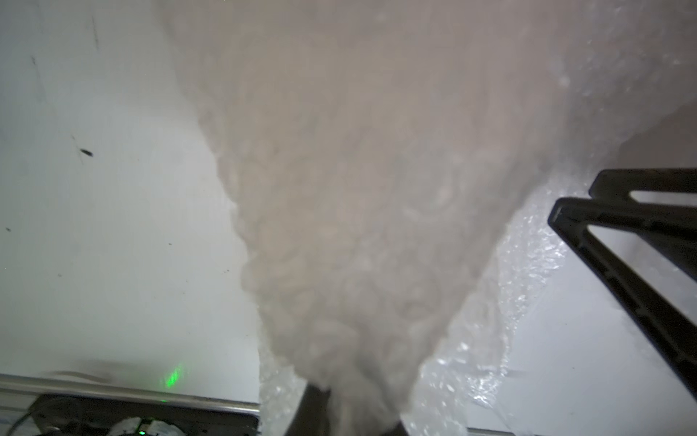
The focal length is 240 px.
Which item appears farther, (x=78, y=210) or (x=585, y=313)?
(x=585, y=313)

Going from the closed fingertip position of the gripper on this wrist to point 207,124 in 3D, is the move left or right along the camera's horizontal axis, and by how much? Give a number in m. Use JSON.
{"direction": "left", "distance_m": 0.071}

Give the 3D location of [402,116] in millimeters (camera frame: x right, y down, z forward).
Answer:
(27, -47, 122)

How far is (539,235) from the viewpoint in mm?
157

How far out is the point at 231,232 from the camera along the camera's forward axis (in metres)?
0.152

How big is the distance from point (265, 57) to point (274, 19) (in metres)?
0.014

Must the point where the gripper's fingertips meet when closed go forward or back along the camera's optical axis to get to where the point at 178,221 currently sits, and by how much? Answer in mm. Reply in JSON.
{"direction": "forward", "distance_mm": 53}

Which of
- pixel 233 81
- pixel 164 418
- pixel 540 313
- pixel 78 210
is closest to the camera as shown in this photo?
pixel 233 81

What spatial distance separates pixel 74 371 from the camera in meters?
0.213

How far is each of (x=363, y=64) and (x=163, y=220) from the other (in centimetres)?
14.2

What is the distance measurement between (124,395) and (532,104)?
0.377 meters

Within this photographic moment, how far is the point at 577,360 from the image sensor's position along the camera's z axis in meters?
0.221

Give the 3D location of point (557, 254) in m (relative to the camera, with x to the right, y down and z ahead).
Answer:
(0.142, 0.024, 0.164)

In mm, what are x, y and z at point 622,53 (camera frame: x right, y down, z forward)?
(129, -71, 114)

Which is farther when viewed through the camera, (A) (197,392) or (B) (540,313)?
(A) (197,392)

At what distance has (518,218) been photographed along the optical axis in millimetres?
151

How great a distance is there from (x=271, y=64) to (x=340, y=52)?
0.032 m

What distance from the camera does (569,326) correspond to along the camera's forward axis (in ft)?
0.654

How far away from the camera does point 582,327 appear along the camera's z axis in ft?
0.657

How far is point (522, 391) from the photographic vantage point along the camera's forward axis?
241 millimetres

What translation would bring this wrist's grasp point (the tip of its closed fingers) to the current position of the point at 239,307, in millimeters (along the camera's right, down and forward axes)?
(-81, 14, 88)

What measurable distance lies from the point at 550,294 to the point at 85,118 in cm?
30.6

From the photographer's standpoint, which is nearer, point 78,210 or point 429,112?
point 429,112

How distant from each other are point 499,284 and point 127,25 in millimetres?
249

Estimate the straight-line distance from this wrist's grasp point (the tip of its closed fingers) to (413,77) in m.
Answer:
0.118

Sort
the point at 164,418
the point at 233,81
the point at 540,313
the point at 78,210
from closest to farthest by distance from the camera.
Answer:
the point at 233,81
the point at 78,210
the point at 540,313
the point at 164,418

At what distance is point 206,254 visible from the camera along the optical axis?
6.30 inches
